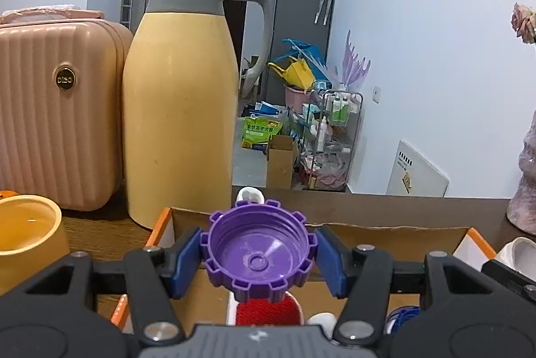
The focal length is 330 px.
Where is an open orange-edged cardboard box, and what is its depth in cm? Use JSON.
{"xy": [391, 234], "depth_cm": 31.8}
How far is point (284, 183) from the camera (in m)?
2.132
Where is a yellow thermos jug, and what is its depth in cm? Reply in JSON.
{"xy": [181, 104], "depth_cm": 34.0}
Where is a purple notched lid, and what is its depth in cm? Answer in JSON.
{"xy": [258, 256], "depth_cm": 14.9}
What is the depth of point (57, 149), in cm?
33.8
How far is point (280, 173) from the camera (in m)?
2.125
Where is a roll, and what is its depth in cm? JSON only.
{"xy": [529, 263], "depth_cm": 16.3}
